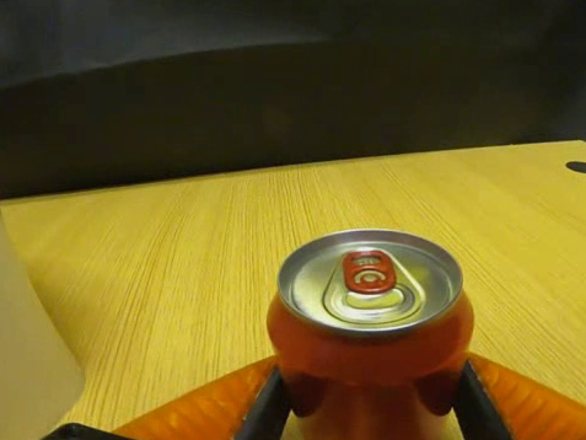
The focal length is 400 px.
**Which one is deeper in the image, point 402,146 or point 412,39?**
point 402,146

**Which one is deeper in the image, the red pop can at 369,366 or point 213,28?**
point 213,28

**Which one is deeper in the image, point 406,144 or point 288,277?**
point 406,144

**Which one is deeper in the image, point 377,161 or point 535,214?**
point 377,161

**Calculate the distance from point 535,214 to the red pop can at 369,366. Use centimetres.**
33 cm

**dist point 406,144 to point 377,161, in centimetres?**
5 cm

